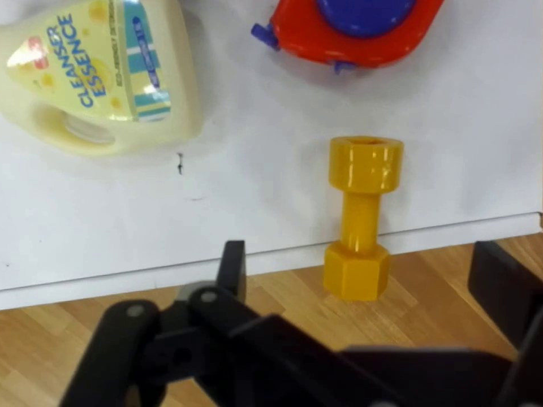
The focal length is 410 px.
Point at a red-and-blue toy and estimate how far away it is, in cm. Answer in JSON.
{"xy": [356, 34], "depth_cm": 14.4}
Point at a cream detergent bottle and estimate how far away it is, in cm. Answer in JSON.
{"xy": [96, 74], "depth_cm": 15.0}
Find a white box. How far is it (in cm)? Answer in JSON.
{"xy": [118, 226], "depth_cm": 20.2}
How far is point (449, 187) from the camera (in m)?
0.19
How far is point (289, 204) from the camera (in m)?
0.20
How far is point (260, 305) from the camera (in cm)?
33.3
